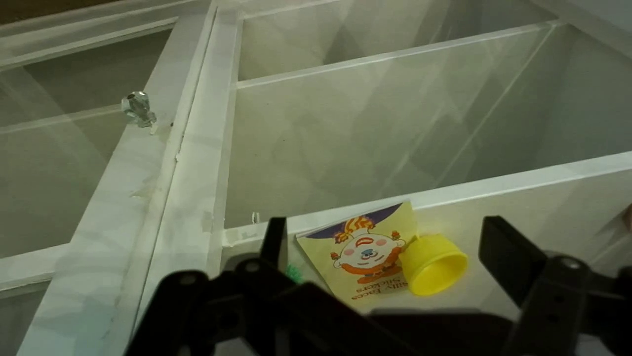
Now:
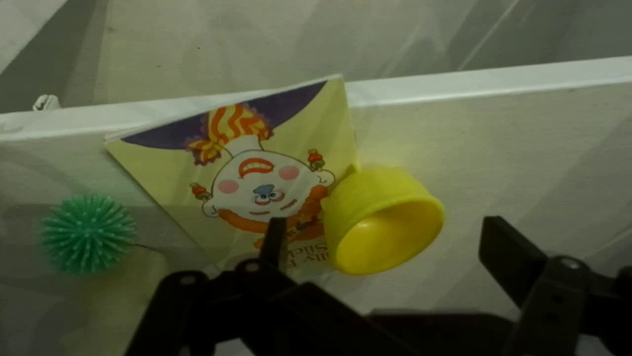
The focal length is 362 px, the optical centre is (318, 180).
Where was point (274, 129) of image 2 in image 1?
[376, 224]
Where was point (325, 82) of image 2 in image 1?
[401, 203]
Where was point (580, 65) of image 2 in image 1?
[536, 174]
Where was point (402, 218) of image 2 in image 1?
[445, 263]
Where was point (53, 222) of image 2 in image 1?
hidden
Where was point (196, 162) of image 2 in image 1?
[336, 242]
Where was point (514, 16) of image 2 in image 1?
[514, 93]
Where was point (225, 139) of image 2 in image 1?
[351, 231]
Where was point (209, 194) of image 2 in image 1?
[338, 256]
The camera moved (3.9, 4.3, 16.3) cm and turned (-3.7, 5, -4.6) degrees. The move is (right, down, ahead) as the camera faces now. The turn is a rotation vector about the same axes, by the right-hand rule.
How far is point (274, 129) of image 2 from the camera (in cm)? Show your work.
Match in image 1: (376, 224)
Lens distortion: small
Without the rotation = (376, 224) rotated by (3.7, -5, 4.6) degrees = (341, 203)
Parallax in y = 203 - 129 = 74 px
Pixels from centre = 203 - 180 = 23 px
Depth = (focal length * move down - pixels from centre * move ahead) / parallax = (362 * 4.3 - 23 * 16.3) / 74 = (1556.6 - 374.9) / 74 = 1181.7 / 74 = 16.0 cm
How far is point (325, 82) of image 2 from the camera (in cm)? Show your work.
Match in image 1: (401, 203)
Lens distortion: small
Without the rotation = (401, 203) rotated by (3.7, -5, 4.6) degrees = (367, 185)
Parallax in y = 185 - 82 = 103 px
Pixels from centre = 185 - 180 = 5 px
Depth = (focal length * move down - pixels from centre * move ahead) / parallax = (362 * 4.3 - 5 * 16.3) / 103 = (1556.6 - 81.5) / 103 = 1475.1 / 103 = 14.3 cm
